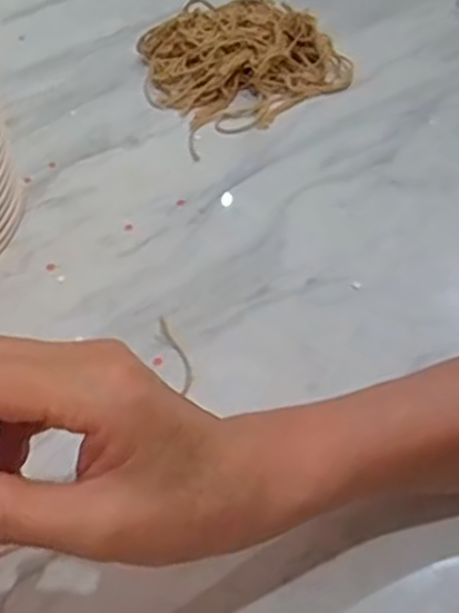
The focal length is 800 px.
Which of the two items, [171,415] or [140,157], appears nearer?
[171,415]

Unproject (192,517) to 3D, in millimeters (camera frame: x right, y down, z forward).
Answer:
(-13, 72, 283)

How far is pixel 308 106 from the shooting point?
1.940ft

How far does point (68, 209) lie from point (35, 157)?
0.060 meters

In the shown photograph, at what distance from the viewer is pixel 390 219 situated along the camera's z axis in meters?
0.524

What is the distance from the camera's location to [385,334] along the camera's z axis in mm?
470

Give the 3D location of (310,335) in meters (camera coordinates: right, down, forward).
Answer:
(0.047, 0.016, 0.470)

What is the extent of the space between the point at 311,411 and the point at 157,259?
0.617ft

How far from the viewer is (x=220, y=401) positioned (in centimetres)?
44.4

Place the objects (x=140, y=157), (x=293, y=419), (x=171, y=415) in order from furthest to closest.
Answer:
(x=140, y=157) → (x=293, y=419) → (x=171, y=415)

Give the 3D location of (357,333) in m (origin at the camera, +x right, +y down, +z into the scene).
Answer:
(0.074, 0.015, 0.472)

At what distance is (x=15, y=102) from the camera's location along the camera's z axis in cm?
59.3

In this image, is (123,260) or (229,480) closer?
(229,480)

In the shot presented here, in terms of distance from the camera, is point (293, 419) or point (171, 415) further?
point (293, 419)

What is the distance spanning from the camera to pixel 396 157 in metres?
0.557

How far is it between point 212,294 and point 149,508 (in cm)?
22.3

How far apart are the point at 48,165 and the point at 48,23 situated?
0.183m

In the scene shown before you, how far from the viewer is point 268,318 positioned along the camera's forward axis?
1.558 ft

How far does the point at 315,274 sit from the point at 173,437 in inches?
9.36

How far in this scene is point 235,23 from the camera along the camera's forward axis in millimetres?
604

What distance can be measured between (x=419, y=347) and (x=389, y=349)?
0.057 ft

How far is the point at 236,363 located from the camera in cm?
45.5

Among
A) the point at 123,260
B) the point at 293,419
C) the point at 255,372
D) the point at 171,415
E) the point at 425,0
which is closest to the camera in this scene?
the point at 171,415
